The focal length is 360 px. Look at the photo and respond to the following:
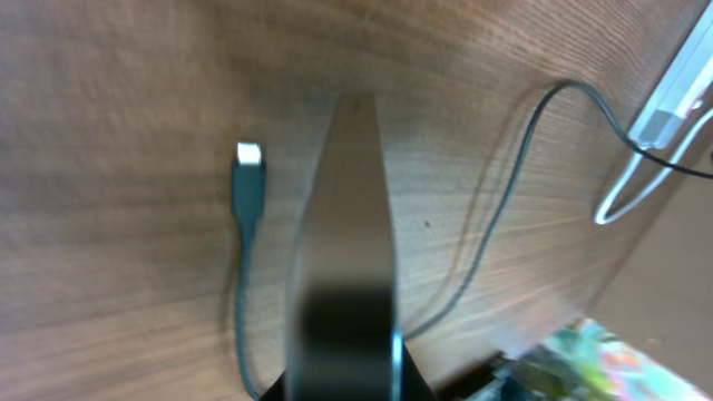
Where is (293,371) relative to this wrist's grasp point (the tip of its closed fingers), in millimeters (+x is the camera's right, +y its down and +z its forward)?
(-8, -10, -44)

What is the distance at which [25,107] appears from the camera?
0.296 ft

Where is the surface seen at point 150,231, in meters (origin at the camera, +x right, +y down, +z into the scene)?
(-0.071, 0.010, 0.125)

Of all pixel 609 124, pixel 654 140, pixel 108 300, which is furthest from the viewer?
pixel 654 140

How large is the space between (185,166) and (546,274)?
423 millimetres

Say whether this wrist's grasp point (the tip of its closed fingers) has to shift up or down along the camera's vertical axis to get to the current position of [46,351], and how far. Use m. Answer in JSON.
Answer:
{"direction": "down", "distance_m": 0.019}

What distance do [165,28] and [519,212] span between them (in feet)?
0.894

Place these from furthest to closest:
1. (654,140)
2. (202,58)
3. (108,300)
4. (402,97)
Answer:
(654,140) → (402,97) → (108,300) → (202,58)

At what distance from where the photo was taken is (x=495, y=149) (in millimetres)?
224

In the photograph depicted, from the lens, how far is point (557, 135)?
0.863 ft

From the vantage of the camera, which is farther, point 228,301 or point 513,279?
point 513,279

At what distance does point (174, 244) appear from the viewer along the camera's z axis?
0.132 metres

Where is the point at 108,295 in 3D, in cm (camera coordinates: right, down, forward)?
(-8.8, 3.4, 12.7)

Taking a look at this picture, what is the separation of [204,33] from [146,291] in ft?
0.311

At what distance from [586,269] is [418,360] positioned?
1.149 ft

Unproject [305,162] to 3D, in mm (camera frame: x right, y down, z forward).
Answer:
(-21, -16, 147)

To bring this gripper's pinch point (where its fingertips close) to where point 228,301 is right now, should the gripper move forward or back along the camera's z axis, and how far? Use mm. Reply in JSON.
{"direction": "forward", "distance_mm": 66}

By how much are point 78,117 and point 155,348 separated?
100 mm

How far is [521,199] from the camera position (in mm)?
282

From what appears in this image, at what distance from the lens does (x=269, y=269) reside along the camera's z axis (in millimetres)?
165

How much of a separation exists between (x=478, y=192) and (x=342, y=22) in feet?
0.496

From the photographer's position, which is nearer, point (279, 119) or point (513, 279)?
point (279, 119)

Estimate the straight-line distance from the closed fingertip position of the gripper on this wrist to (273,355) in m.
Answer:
0.125

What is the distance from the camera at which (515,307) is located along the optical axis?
0.418 m

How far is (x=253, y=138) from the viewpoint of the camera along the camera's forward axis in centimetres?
12.9

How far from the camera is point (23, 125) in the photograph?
92mm

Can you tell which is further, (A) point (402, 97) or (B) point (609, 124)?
(B) point (609, 124)
